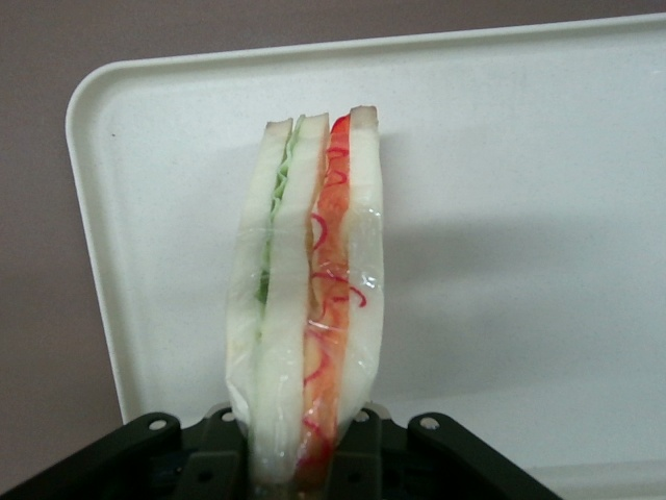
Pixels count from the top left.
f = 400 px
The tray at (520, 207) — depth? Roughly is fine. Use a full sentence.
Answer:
Measured from the camera, the tray at (520, 207) is 215 mm away.
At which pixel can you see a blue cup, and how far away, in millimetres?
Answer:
I can't answer that: there isn't a blue cup in the photo.
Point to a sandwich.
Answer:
(307, 303)
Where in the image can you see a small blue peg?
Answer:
The camera can't see the small blue peg from here.
